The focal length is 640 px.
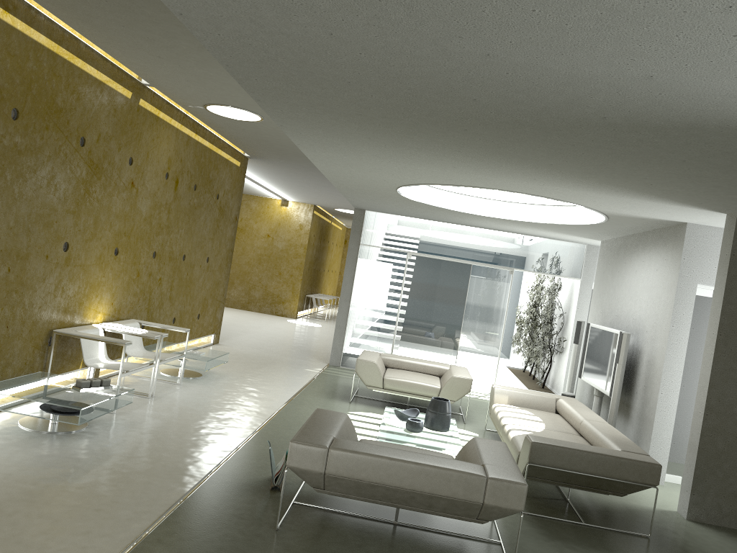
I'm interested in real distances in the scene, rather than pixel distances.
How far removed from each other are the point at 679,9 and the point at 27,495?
4.21 meters

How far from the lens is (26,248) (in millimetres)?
5408

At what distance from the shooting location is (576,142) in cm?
404

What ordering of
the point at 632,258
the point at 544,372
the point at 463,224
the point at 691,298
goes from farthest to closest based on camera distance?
the point at 544,372, the point at 463,224, the point at 632,258, the point at 691,298

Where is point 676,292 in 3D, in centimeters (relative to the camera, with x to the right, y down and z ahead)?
(317, 17, 655)

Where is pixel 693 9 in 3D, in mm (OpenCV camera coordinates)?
(1066, -874, 2093)

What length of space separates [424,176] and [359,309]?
4.77 metres

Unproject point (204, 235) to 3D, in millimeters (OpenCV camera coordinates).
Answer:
(-2482, -616, 9676)

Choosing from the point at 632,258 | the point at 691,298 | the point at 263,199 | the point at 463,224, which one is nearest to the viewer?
the point at 691,298

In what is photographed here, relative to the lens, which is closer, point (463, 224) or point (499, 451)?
point (499, 451)

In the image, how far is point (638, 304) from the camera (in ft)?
25.0

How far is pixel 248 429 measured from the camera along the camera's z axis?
6.12m

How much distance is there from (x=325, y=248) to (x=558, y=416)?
1504 cm

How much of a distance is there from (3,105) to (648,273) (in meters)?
6.68

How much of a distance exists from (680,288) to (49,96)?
6.23 metres

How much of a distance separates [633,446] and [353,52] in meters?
4.13

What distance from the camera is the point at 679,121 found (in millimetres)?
3284

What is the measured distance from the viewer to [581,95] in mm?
3125

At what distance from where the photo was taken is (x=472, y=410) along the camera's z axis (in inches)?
351

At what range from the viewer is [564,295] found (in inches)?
453

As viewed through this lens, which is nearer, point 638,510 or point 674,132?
point 674,132

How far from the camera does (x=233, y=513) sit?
13.5 ft

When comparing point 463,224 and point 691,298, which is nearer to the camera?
point 691,298
